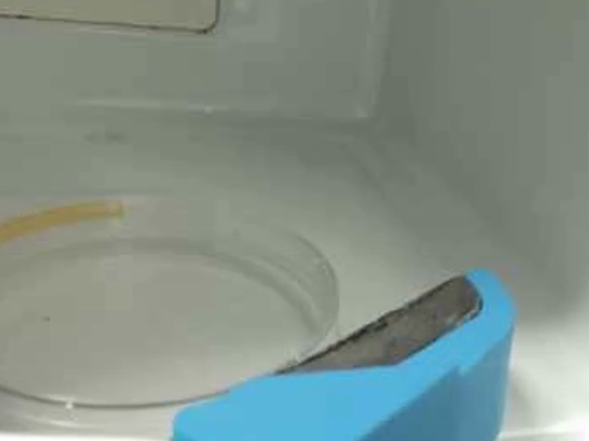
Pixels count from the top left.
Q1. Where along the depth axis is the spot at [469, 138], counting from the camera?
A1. 30.5 centimeters

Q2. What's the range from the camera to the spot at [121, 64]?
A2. 36.3 centimeters

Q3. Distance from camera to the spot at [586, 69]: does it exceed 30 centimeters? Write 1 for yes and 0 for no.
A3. 0

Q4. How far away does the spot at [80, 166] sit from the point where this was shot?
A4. 31.8 centimeters

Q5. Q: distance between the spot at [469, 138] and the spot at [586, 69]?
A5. 7.9 centimeters

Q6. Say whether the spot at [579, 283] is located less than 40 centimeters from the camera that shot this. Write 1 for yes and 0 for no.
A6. 1

